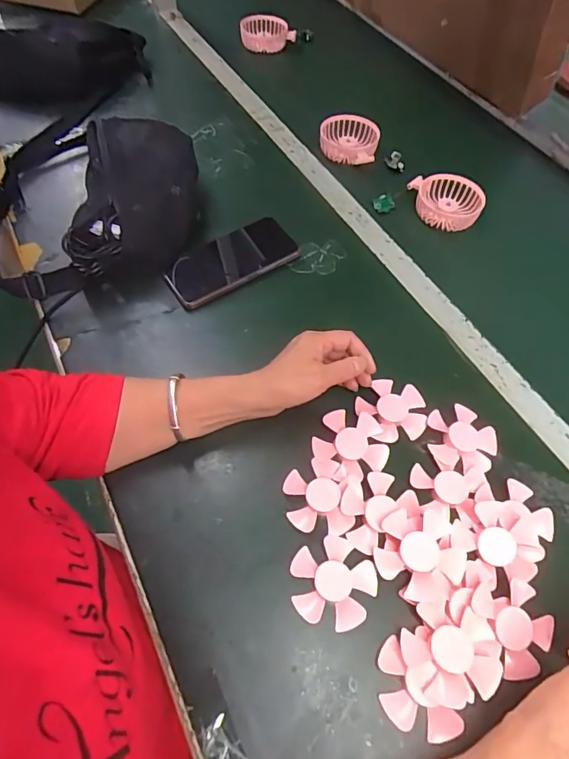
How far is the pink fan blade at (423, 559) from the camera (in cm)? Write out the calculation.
Edge pixels: (374, 549), (470, 549)
Actual span parallel to the image plane ≈ 8.1 cm
Apparent span = 470 − 374 = 96 px
Focal length ≈ 470 px
Distance = focal length × actual span / apparent span = 470 × 8.1 / 96 = 39.7 cm
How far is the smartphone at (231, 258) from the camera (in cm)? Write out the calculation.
Edge pixels: (172, 292), (288, 234)
Actual span parallel to the image plane ≈ 16.0 cm
Apparent span = √((288 − 172)² + (292 − 234)²) = 130 px
Distance = focal length × actual span / apparent span = 470 × 16.0 / 130 = 57.8 cm
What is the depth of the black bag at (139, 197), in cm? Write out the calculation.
Edge pixels: (129, 119), (129, 274)
Actual span parallel to the image plane ≈ 19.6 cm
Apparent span = 274 − 119 = 155 px
Distance = focal length × actual span / apparent span = 470 × 19.6 / 155 = 59.4 cm
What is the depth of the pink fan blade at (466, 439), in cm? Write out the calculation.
Edge pixels: (427, 446), (497, 446)
Actual span parallel to the image plane ≈ 6.9 cm
Apparent span = 497 − 427 = 70 px
Distance = focal length × actual span / apparent span = 470 × 6.9 / 70 = 46.3 cm
